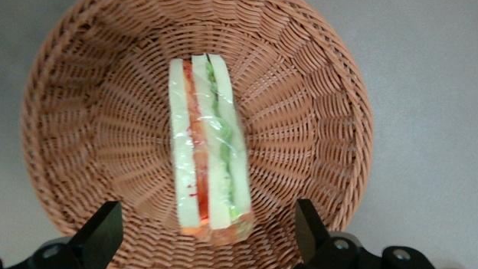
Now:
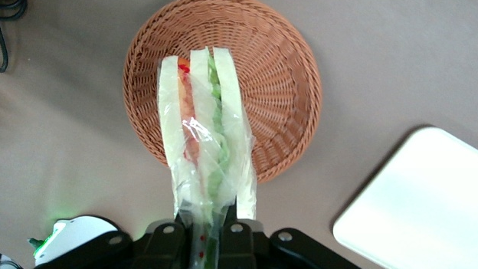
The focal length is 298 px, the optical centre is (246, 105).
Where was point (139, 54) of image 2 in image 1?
[84, 26]
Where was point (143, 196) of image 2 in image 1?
[0, 254]
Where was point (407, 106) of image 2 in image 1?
[447, 237]
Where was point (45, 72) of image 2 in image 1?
out of view
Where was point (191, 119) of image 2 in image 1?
moved
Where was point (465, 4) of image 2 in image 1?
out of view
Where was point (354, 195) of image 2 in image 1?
out of view
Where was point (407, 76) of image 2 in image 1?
[462, 197]
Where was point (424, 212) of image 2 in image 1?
out of view
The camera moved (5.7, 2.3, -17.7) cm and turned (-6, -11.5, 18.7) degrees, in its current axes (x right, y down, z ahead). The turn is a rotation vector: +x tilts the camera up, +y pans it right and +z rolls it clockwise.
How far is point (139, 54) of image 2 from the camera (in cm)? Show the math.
In image 1: (84, 26)
Lens distortion: small
Without the rotation = (84, 26) rotated by (6, 11.5, -18.7) degrees = (131, 45)
Parallax in y = 45 − 54 = -9 px, too small to triangulate
Depth by eye ≈ 43.2 cm
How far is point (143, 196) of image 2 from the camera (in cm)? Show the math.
In image 1: (0, 254)
Lens distortion: small
Without the rotation = (0, 254) rotated by (6, 11.5, -18.7) degrees = (140, 254)
Parallax in y = 254 − 196 = 58 px
Pixels from centre = 254 − 105 = 149 px
Depth = (focal length × move down − pixels from centre × move ahead) ÷ parallax = (298 × 2.3 − 149 × (-17.7)) ÷ 58 = (685.4 − (-2637.3)) ÷ 58 = 3322.7 ÷ 58 = 57.3 cm
